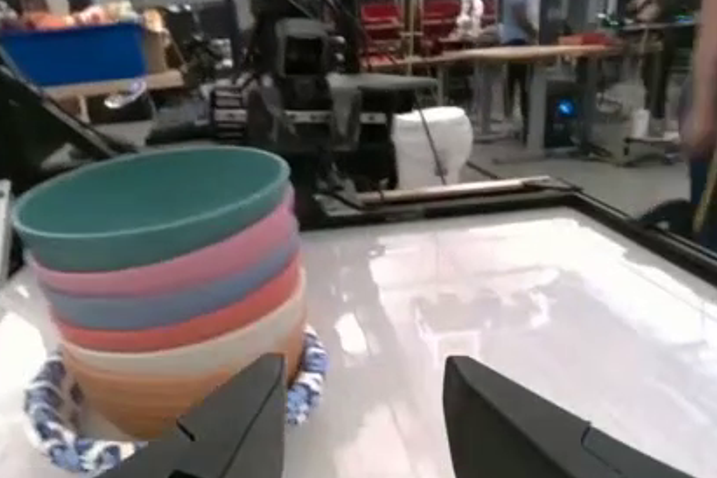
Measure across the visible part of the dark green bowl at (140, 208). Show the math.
Real size ~ 13.4 cm
Opposite edges: (19, 233), (286, 180)
Size in pixels = sqrt((286 - 19)**2 + (233 - 180)**2) = 272 px
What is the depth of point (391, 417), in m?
0.341
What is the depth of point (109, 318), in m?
0.280
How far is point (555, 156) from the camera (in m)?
3.862
